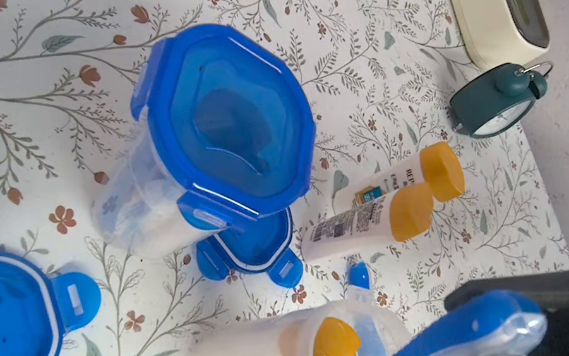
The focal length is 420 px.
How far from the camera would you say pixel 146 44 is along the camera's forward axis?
34.4 centimetres

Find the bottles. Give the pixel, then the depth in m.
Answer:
(359, 222), 0.329 m

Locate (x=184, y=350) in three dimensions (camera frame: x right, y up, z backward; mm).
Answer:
(-71, -113, -282)

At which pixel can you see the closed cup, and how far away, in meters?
[136, 202], 0.218 meters

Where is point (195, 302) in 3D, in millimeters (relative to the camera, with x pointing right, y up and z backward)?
(-66, -85, -298)

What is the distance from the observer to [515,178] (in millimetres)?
640

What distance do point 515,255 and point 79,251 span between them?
538mm

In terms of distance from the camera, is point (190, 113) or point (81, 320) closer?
point (190, 113)

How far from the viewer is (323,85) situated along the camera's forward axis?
45.4 cm

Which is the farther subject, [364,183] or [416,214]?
[364,183]

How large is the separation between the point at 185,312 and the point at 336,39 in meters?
0.330

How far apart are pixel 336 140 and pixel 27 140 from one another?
0.910ft

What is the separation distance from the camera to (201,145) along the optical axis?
180 mm

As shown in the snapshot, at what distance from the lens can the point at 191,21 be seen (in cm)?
37.8

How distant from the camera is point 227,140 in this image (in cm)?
20.7

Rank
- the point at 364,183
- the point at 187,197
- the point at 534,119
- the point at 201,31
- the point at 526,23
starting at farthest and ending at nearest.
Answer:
the point at 534,119 → the point at 526,23 → the point at 364,183 → the point at 201,31 → the point at 187,197

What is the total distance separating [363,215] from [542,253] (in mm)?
428

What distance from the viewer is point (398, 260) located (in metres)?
0.438

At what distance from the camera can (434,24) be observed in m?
0.631

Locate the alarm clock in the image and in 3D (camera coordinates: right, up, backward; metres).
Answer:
(500, 101), at (0.261, 0.084, -0.552)
